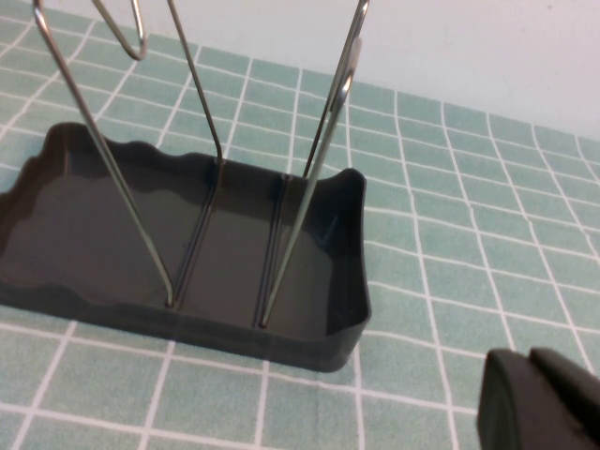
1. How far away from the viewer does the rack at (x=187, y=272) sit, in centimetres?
roughly 33.2 cm
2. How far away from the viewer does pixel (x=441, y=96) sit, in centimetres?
roughly 57.3 cm
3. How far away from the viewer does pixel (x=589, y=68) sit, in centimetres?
roughly 55.0 cm
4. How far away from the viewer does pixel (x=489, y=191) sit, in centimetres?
roughly 47.9 cm
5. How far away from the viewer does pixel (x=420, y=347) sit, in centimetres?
roughly 33.3 cm
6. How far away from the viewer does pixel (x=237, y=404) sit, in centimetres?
roughly 27.5 cm
